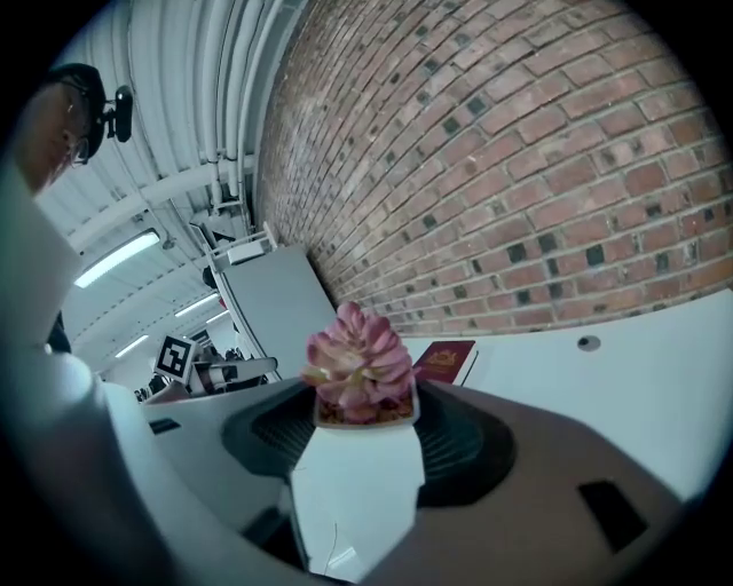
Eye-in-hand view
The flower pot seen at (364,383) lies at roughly 0.075 m from the camera.
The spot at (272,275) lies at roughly 0.927 m from the camera.
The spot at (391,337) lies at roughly 0.084 m from the camera.
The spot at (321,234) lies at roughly 0.948 m from the camera.
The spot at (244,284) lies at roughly 0.831 m from the camera.
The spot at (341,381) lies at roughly 0.076 m from the camera.
